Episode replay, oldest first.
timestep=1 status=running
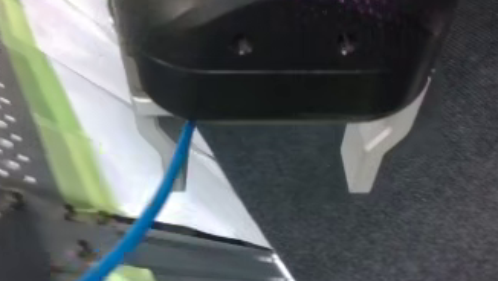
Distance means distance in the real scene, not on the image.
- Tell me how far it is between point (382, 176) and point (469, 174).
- Between point (382, 176) and point (469, 174), the distance is 93 mm.
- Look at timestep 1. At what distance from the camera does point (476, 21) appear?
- The scene depth at point (476, 21) is 559 mm.
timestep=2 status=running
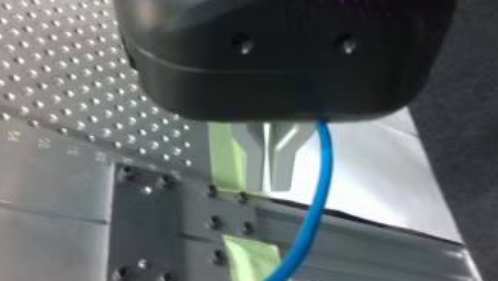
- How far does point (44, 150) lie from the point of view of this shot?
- By my estimate, point (44, 150) is 324 mm from the camera.
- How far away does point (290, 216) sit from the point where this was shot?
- Point (290, 216) lies at roughly 420 mm from the camera.
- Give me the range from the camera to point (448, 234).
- The z-distance from the camera to point (448, 234) is 539 mm.
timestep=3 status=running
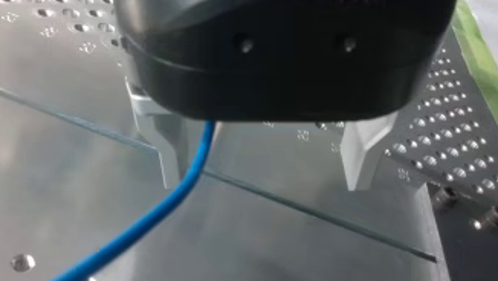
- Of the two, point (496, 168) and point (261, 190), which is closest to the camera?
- Point (496, 168) and point (261, 190) differ in depth, and the closer of them is point (261, 190).
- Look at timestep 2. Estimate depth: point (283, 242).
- Point (283, 242) sits 395 mm from the camera.
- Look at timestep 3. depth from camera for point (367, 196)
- By my estimate, point (367, 196) is 231 mm from the camera.
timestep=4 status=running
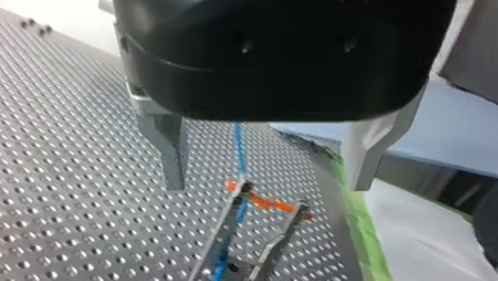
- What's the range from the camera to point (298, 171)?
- The depth of point (298, 171) is 706 mm.
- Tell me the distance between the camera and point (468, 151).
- The distance from the camera to point (468, 151) is 926 mm.
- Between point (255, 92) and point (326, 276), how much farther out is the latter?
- The distance from the camera to point (326, 276) minus the distance to point (255, 92) comes out to 390 mm.
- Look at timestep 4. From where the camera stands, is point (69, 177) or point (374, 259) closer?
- Of the two, point (69, 177) and point (374, 259), the one nearest the camera is point (69, 177).
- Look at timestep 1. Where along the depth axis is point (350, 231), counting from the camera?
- The z-distance from the camera to point (350, 231) is 565 mm.
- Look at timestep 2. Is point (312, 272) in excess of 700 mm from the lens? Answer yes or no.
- No
